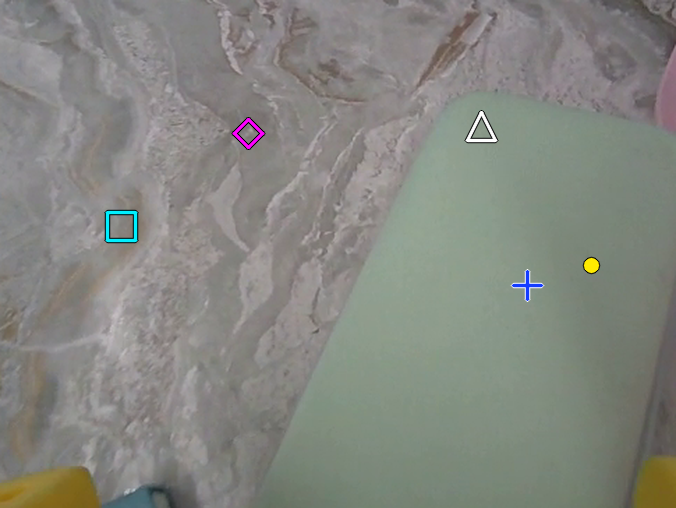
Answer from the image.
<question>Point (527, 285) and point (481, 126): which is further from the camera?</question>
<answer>That's point (481, 126).</answer>
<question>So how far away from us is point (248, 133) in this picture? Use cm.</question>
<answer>That's 21.6 cm.</answer>
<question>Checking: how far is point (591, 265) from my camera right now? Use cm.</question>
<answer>Approximately 11.9 cm.</answer>
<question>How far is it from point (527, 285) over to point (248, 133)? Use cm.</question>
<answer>About 13.5 cm, straight-line.</answer>
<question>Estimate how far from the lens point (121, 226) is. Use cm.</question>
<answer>20.2 cm, roughly.</answer>
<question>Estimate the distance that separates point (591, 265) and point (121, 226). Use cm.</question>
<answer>~15.9 cm</answer>
